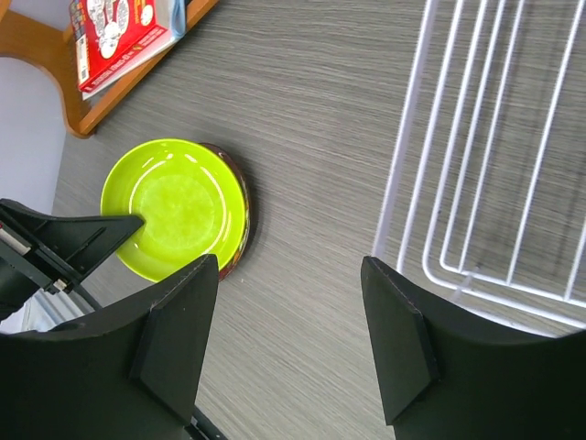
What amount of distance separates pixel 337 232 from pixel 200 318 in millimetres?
211

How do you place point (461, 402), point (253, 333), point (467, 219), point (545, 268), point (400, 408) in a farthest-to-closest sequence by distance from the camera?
point (253, 333)
point (467, 219)
point (545, 268)
point (400, 408)
point (461, 402)

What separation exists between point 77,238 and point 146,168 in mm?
96

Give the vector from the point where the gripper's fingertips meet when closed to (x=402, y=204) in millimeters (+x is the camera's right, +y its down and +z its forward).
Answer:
(89, -30, 138)

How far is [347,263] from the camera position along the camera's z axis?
1.031 feet

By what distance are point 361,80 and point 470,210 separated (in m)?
0.14

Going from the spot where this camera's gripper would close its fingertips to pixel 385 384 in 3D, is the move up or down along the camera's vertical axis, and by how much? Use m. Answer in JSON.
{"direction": "down", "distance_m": 0.032}

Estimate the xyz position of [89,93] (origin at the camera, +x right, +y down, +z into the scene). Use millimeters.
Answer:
(-298, -184, 516)

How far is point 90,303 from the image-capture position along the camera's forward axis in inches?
22.47

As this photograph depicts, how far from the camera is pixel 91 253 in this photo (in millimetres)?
351

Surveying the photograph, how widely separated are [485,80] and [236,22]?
267mm

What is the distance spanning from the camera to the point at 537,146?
23.5 cm

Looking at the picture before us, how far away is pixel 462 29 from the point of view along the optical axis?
0.26 m

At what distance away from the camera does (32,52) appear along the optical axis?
0.52 m

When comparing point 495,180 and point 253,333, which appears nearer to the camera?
point 495,180

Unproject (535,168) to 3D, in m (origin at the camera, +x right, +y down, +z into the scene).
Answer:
(0.159, -0.034, 0.234)

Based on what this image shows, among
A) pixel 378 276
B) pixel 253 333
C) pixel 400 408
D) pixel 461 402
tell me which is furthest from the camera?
pixel 253 333

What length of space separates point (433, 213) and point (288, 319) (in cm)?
17.0

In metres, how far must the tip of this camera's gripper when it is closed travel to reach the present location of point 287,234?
0.20

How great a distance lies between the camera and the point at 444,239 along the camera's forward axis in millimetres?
268

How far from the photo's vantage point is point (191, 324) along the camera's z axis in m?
0.11

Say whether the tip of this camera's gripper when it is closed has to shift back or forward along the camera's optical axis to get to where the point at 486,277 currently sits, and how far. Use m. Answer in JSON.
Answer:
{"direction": "forward", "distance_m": 0.102}

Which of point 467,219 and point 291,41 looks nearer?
point 467,219

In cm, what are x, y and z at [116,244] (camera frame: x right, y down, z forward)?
(-18.1, 2.5, 36.3)

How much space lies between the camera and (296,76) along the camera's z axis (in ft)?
1.13

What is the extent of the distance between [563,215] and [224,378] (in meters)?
0.35

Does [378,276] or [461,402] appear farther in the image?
[378,276]
